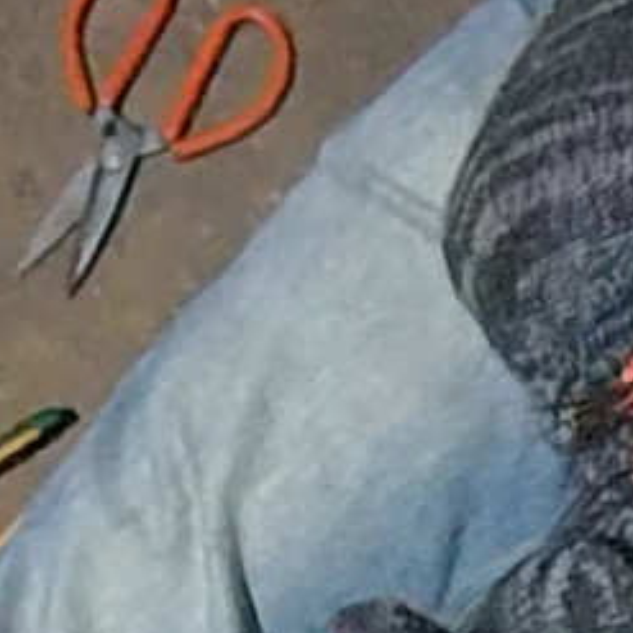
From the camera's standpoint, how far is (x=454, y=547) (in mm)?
514

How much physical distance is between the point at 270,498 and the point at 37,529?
0.09 meters

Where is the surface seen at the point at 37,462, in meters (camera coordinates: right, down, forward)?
(-0.146, 0.077, 0.809)

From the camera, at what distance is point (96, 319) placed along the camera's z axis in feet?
2.74

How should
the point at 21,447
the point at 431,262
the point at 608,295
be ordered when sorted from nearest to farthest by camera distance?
the point at 608,295 → the point at 431,262 → the point at 21,447

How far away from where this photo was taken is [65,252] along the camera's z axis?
83.8 centimetres

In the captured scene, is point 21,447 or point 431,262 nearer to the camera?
point 431,262

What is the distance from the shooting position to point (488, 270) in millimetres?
235

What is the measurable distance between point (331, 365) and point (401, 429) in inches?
1.25

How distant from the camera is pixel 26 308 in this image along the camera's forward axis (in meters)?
0.83

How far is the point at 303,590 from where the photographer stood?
513mm

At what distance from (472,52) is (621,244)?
0.32 m

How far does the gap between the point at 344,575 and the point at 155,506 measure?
0.228ft

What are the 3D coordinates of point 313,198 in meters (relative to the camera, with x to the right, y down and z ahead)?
(-0.001, -0.042, 0.535)

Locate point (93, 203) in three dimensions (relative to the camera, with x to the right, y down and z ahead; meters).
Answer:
(-0.121, -0.061, 0.843)

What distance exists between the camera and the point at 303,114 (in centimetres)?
86.3

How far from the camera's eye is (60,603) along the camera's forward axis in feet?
1.69

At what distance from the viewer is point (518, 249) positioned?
8.82 inches

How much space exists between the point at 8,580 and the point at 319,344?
5.34 inches

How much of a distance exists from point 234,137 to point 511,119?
634 millimetres

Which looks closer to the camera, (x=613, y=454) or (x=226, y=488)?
(x=613, y=454)

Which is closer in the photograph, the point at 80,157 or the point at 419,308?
the point at 419,308

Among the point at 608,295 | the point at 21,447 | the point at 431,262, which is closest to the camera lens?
the point at 608,295
